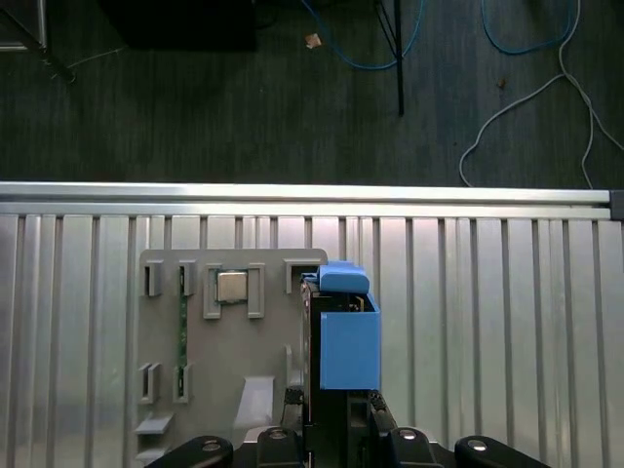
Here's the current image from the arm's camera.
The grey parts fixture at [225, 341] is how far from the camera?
420 millimetres
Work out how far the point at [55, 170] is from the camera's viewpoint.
1217 millimetres
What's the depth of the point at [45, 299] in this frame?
414 millimetres
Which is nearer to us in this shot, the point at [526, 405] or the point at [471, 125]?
The point at [526, 405]
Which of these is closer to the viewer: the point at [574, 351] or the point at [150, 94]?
The point at [574, 351]
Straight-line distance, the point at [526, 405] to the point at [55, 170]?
1383 millimetres
